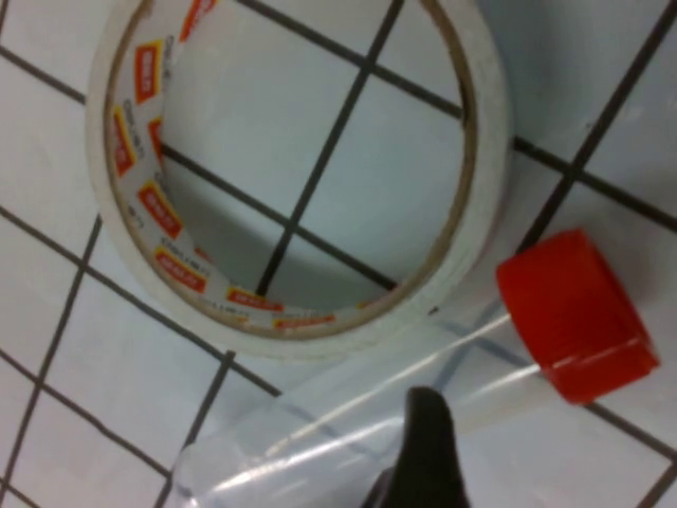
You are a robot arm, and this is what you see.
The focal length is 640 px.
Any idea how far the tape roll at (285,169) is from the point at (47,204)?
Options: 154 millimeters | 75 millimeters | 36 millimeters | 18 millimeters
75 millimeters
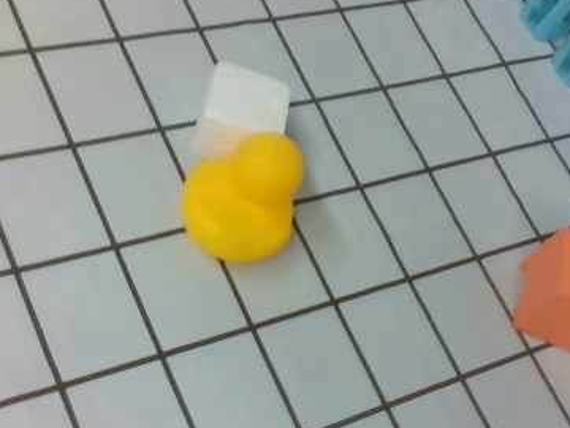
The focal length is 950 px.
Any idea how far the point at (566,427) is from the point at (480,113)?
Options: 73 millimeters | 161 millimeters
161 millimeters
